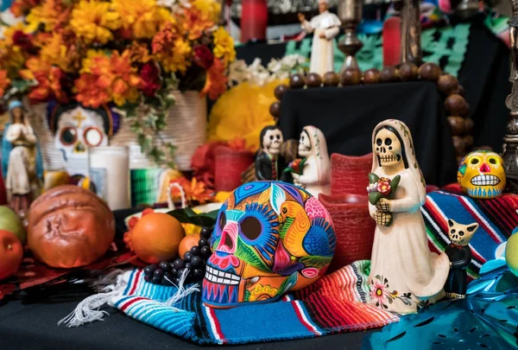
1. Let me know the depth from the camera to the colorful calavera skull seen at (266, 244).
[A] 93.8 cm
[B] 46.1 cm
A
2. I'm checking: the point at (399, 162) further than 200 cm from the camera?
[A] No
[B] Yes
A
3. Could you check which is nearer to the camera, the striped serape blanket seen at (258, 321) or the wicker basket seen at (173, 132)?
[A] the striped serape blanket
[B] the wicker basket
A
